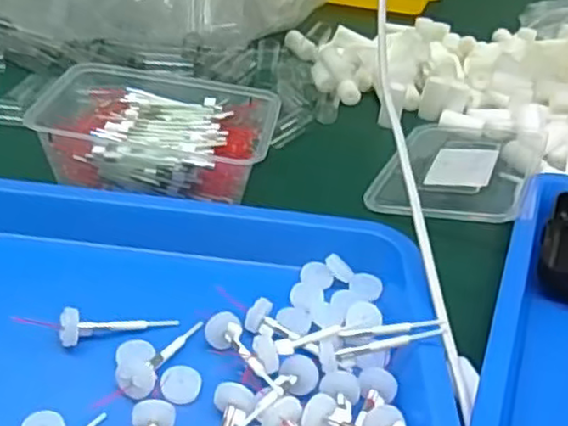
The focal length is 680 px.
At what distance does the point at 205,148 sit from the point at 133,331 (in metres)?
0.15

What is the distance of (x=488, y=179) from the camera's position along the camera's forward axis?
1.763 ft

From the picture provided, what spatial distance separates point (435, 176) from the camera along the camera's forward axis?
1.815ft

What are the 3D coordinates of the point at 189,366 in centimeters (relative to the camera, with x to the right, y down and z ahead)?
(-5.1, 8.3, 36.7)

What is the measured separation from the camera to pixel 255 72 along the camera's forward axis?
0.68 m

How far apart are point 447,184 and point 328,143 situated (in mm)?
113

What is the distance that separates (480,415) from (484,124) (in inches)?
14.56

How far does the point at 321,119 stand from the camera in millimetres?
635

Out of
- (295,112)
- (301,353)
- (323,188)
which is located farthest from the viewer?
(295,112)

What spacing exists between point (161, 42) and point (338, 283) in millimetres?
370

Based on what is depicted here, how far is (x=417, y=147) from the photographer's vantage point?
2.019 feet

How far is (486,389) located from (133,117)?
0.32 metres

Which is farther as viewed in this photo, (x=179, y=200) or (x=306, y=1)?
(x=306, y=1)

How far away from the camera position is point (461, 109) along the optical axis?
0.67 metres

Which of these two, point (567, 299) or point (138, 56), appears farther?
point (138, 56)

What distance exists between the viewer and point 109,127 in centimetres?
49.1

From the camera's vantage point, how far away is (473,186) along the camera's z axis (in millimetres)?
532

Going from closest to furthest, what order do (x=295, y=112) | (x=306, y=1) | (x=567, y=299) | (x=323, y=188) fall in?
(x=567, y=299) < (x=323, y=188) < (x=295, y=112) < (x=306, y=1)

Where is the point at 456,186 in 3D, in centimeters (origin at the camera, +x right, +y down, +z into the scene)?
(13.4, -2.1, 53.5)

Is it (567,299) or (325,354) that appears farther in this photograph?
(567,299)

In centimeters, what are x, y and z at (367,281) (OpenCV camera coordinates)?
(5.4, 4.4, 44.5)

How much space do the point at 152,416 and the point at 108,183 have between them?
0.703 ft

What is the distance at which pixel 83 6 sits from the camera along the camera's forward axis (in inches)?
25.35
